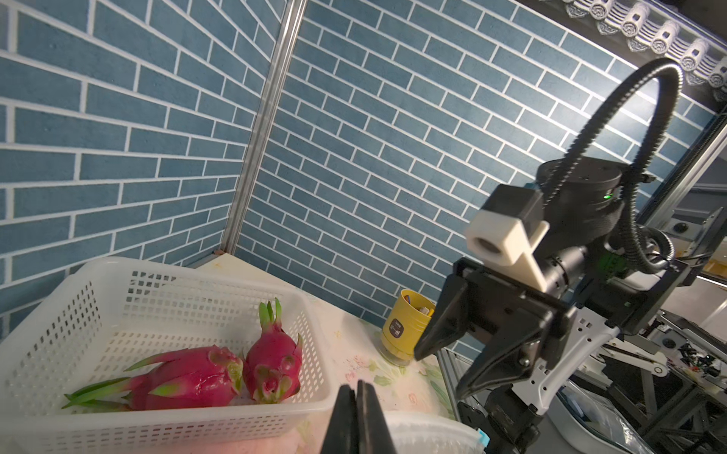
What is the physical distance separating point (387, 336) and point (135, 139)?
610 mm

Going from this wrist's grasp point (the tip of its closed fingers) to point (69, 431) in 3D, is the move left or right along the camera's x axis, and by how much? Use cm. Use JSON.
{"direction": "left", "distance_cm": 26.9}

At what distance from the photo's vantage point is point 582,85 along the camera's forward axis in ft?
1.925

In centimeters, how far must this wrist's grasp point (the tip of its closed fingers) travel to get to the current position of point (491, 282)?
17.8

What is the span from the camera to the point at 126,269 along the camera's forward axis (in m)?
0.400

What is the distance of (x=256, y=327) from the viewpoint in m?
0.506

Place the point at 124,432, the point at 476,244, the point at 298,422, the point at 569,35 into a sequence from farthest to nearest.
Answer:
the point at 569,35, the point at 298,422, the point at 124,432, the point at 476,244

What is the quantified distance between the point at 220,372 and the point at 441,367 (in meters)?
0.605

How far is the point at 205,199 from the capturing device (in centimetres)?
60.5

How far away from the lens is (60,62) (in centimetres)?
27.1

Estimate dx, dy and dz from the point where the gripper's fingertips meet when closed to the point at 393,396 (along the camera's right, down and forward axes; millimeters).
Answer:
(82, 259, 454)

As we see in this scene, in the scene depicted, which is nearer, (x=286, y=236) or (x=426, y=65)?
(x=426, y=65)

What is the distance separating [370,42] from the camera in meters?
0.617

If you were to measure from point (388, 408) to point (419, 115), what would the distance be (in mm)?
637

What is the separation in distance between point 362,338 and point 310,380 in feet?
0.973

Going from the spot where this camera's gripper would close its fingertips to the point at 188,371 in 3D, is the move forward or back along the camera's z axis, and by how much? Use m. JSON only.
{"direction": "forward", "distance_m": 0.211}

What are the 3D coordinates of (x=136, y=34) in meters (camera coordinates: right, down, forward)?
(-0.280, -0.252, 0.327)

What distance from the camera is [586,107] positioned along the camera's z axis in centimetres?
59.7

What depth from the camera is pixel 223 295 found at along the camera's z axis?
1.544 feet

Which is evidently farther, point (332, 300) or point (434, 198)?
point (332, 300)

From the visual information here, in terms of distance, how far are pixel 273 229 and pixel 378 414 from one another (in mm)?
753

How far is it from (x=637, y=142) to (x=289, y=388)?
2.991 ft

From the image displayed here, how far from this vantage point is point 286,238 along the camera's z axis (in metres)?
0.779

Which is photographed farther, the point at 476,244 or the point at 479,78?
the point at 479,78

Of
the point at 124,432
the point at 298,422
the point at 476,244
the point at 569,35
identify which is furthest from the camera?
the point at 569,35

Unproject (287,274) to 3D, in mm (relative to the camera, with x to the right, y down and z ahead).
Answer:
(-215, 94, 810)

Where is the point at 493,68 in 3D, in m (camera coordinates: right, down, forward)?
(0.326, -0.385, 0.598)
